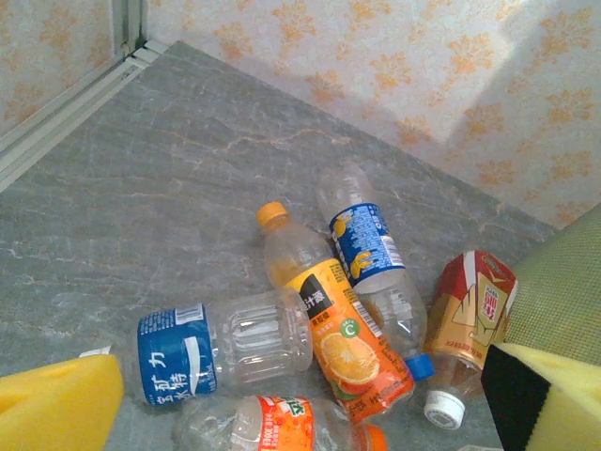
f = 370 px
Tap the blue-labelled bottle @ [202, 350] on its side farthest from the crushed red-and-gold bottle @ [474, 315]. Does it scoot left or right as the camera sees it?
right
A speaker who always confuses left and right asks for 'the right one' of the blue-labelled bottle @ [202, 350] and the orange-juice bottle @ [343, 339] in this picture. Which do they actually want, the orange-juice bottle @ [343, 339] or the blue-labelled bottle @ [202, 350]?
the blue-labelled bottle
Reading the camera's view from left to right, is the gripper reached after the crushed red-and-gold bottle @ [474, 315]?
no
